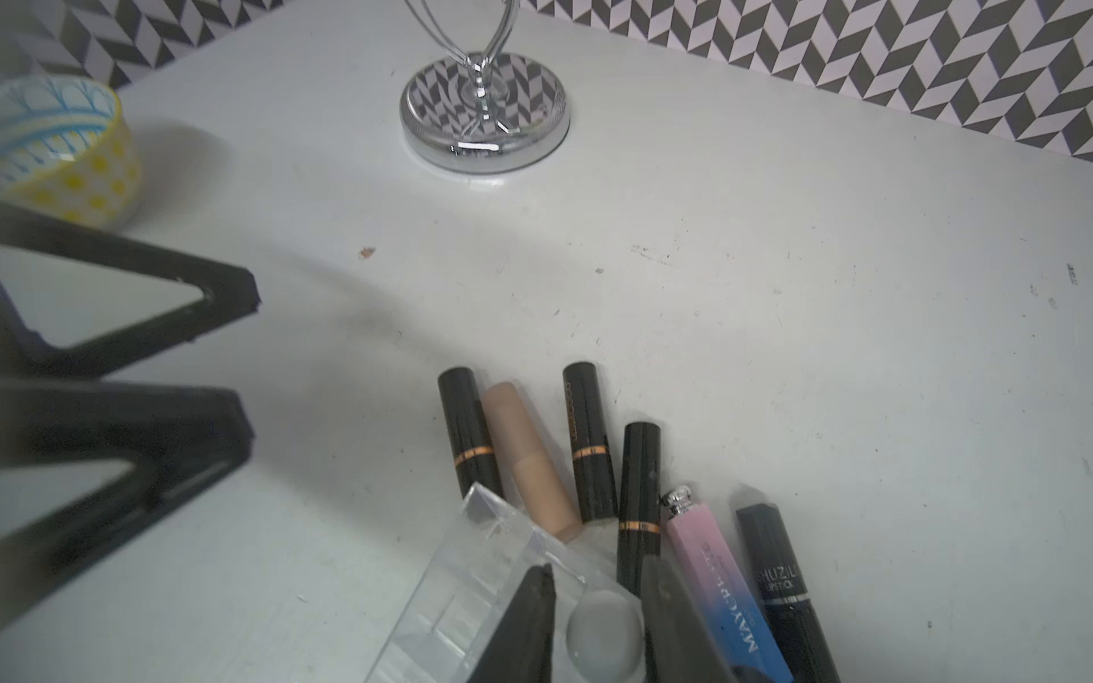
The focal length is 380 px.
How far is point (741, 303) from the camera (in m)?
0.268
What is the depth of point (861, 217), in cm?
31.6
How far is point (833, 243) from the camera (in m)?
0.300
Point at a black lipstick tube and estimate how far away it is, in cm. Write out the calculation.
Location: (791, 615)
Edges: (764, 605), (807, 589)
Size in pixels = √((807 − 764)² + (605 − 589)²) = 46 px
True size ≈ 2.0 cm
Depth = focal length × true size ÷ size in pixels = 380 × 2.0 ÷ 46 = 16.5 cm
